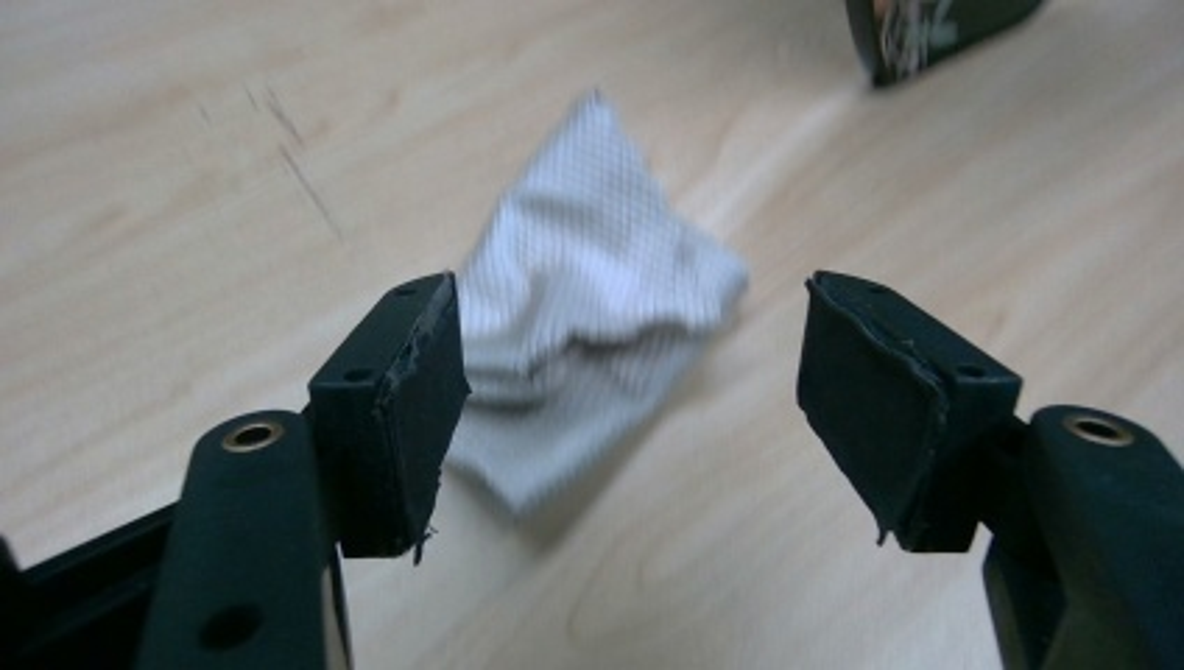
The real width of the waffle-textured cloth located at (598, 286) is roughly ten centimetres.
